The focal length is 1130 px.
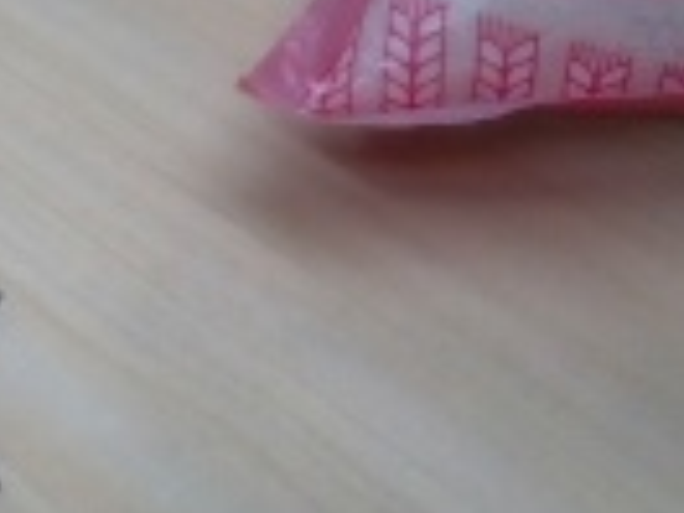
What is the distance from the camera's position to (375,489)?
0.146 metres

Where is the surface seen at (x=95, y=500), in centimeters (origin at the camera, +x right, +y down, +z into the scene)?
(-3.2, 3.1, 14.3)

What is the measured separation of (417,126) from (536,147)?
19 millimetres

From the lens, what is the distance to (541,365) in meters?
0.157

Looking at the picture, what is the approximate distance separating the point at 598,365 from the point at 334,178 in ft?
0.155

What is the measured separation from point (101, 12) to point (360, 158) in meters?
0.053

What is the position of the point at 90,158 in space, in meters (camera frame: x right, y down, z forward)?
(-0.039, -0.015, 0.173)

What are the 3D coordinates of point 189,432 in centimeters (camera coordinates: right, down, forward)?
(-2.1, 2.3, 14.9)

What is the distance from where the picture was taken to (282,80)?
16.3 cm

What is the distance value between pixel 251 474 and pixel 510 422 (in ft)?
0.115

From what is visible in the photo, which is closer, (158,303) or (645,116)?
(158,303)

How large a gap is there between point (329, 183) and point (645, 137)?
50mm

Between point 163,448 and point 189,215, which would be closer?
point 163,448

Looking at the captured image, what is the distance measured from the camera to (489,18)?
0.509 ft

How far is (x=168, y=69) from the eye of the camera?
18.3 cm

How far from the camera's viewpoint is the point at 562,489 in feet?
0.483

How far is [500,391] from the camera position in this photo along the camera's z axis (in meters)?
0.154

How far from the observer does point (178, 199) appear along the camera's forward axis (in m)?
0.169

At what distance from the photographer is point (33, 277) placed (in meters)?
0.161

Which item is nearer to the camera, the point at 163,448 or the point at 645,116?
the point at 163,448

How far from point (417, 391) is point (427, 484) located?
13mm
